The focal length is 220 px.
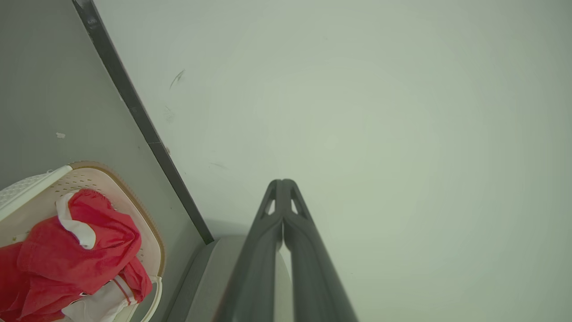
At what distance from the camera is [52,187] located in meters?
0.358

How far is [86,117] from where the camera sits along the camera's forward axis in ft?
1.527

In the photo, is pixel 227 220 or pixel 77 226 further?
pixel 227 220

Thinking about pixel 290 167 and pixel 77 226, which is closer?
pixel 77 226

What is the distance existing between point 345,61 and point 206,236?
2.576 feet

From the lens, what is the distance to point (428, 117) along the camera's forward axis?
509 mm

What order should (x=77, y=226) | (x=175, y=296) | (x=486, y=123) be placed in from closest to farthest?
(x=77, y=226), (x=486, y=123), (x=175, y=296)

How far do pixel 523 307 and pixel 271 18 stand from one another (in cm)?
149.9

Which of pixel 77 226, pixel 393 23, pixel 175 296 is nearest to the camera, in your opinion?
pixel 77 226

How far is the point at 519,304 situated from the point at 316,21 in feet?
4.583

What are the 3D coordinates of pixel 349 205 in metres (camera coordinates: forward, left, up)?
(0.687, -0.197, -0.157)

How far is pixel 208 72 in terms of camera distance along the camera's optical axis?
514mm

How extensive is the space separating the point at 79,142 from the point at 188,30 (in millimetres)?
333

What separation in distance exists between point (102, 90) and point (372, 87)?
63.1 centimetres

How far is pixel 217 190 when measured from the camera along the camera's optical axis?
2.369 feet

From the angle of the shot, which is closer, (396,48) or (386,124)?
(396,48)

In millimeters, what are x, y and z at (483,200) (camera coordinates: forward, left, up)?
(608, -562, -131)

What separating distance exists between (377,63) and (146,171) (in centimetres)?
66.2

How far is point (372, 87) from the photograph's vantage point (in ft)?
1.611

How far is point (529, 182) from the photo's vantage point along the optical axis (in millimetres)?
555

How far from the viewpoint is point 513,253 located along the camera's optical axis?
708mm

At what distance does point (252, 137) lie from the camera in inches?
23.53

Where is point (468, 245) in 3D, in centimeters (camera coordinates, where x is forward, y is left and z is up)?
(71.3, -61.0, -30.5)
